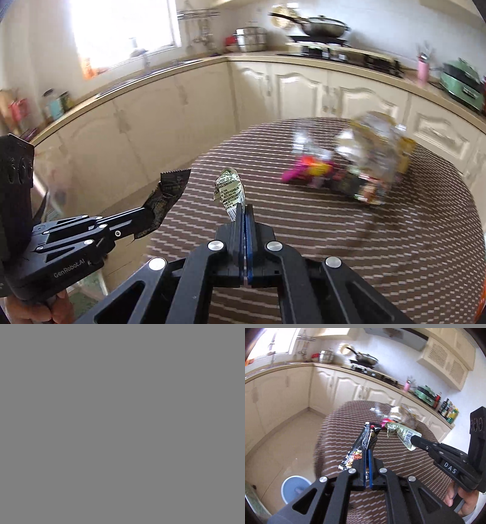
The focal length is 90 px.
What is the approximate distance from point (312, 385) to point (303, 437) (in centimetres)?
74.9

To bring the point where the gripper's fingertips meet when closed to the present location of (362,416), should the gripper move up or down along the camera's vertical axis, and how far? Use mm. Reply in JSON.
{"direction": "up", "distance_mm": 79}

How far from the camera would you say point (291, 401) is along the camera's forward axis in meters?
0.855

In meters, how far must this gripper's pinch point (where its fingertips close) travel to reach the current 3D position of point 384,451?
0.111

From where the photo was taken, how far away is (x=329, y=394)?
107.7cm

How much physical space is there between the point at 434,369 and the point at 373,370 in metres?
0.888

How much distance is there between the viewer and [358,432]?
10.08 inches

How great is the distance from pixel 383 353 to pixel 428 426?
1.236 meters

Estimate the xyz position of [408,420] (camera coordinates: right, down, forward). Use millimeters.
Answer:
(171, -31, 349)

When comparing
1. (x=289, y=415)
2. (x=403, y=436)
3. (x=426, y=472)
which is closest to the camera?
(x=403, y=436)

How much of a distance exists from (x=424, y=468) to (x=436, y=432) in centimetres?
100.8

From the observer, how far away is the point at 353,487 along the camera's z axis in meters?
0.067

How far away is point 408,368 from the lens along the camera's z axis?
43.15 inches

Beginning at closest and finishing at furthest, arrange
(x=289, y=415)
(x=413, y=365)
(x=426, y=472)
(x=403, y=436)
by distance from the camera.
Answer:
(x=403, y=436) → (x=426, y=472) → (x=289, y=415) → (x=413, y=365)

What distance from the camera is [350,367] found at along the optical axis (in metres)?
1.172

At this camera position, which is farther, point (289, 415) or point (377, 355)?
point (377, 355)

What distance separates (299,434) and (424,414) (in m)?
1.498

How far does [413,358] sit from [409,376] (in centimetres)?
31.7

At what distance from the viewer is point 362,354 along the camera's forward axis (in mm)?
877

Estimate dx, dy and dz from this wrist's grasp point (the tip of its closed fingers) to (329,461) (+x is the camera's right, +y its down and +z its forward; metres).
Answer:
(-0.071, 0.031, 0.033)

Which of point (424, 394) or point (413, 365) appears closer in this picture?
point (424, 394)

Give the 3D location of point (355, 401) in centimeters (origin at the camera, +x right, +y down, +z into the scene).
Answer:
(-5.1, -12.4, 41.2)

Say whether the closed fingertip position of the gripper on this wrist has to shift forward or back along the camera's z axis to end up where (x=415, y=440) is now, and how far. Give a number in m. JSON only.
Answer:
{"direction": "forward", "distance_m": 0.019}

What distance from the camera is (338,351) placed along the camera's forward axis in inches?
46.05

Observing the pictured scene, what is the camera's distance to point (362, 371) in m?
1.009

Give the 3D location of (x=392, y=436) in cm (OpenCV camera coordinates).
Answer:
(8.5, 2.7, 29.1)

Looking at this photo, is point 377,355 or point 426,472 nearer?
point 426,472
